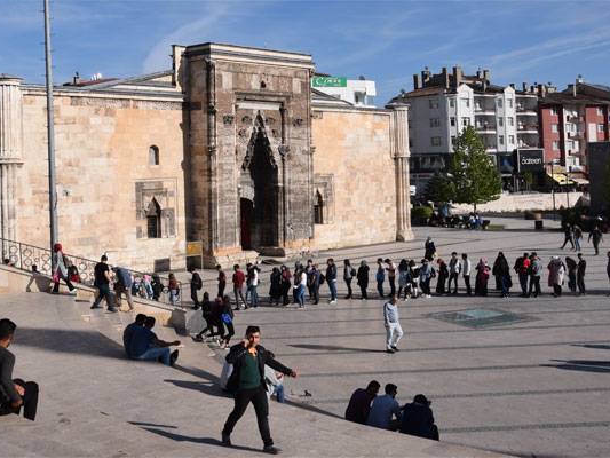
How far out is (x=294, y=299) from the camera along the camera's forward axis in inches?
982

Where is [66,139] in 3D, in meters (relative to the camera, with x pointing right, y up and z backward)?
(-7.53, 2.85, -26.67)

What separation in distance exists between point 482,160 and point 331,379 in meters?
47.4

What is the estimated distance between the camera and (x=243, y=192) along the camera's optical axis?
33449 mm

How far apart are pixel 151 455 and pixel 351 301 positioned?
17.5 meters

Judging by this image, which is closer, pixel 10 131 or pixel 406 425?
pixel 406 425

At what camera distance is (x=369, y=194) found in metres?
39.4

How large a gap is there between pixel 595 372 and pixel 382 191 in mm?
25643

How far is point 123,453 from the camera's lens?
7365mm

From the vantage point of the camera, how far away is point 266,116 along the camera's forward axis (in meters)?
33.3

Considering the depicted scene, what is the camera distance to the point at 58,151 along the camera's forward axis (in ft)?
86.8

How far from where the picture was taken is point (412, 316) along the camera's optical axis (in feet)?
71.2

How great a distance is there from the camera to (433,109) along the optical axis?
262 ft

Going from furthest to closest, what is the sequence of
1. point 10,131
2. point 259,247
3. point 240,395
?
point 259,247 > point 10,131 > point 240,395

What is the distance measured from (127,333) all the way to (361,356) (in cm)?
484

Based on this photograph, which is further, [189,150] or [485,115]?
[485,115]

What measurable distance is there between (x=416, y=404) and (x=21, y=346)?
6.67m

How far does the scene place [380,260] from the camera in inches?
1006

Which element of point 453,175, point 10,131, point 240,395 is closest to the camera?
point 240,395

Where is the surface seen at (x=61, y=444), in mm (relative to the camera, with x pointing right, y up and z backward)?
(-2038, -1809, -7046)

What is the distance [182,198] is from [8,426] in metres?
24.0

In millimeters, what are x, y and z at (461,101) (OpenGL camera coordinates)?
(14083, 11526, -79121)

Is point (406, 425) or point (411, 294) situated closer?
point (406, 425)
